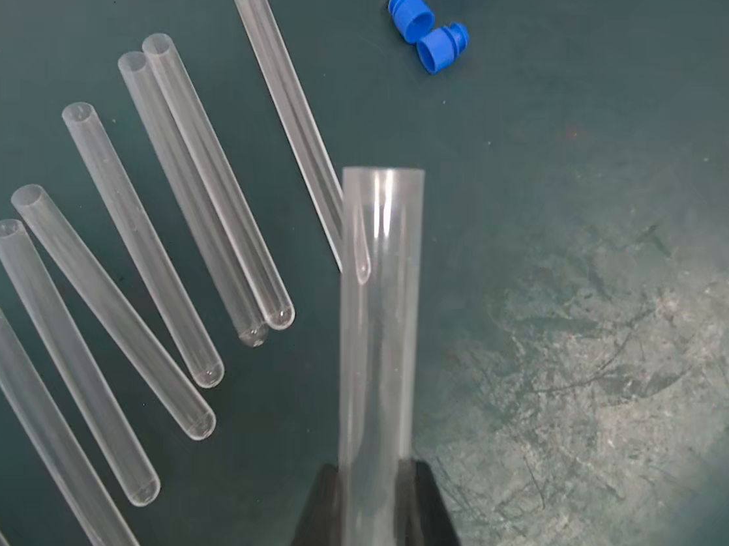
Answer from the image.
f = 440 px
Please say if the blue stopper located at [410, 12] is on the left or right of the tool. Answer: right
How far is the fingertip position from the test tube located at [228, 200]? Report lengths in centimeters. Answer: 15.2 cm
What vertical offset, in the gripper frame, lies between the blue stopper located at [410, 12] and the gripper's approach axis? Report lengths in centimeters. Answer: up: 8.9 cm
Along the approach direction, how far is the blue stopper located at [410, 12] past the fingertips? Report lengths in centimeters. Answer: 15.7 cm
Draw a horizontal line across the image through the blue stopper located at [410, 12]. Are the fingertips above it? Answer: no
